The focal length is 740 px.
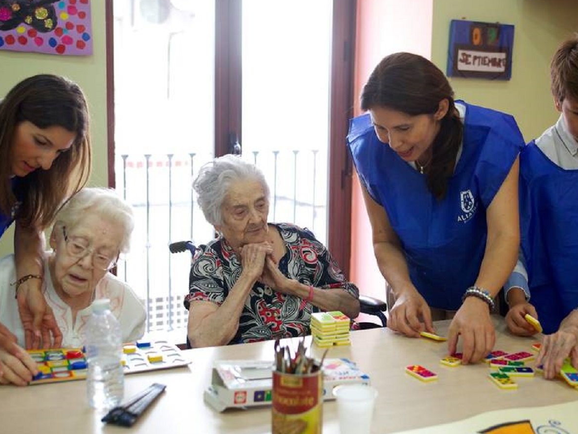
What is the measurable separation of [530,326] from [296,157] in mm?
2178

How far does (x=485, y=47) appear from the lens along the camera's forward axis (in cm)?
358

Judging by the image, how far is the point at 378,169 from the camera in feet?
7.01

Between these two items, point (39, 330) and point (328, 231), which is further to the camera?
point (328, 231)

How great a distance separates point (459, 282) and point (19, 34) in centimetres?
193

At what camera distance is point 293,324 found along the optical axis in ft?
7.33

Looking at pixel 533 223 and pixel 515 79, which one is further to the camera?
pixel 515 79

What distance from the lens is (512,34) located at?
3624 millimetres

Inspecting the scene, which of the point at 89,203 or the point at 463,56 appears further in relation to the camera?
the point at 463,56

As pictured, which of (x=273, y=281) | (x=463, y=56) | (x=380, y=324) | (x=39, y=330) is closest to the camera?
(x=39, y=330)

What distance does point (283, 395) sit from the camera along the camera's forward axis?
1192 millimetres

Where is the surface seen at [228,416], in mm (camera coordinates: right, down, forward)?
(-118, 388, 1451)

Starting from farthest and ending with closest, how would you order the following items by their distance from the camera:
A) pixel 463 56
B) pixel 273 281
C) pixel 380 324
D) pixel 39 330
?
1. pixel 463 56
2. pixel 380 324
3. pixel 273 281
4. pixel 39 330

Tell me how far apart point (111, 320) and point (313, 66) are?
2.55 metres

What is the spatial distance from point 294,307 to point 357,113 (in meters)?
1.81

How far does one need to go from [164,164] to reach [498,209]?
206cm

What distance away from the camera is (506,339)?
1.95 metres

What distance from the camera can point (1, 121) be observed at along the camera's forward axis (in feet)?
6.11

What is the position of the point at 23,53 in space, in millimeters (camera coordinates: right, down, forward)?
(-1036, -638, 2935)

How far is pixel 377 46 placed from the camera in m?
3.74

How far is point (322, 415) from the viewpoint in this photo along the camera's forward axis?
4.11 ft

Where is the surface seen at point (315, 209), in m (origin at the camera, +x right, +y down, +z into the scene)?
(0.14, -0.04, 4.03)

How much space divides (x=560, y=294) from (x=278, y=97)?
203 centimetres
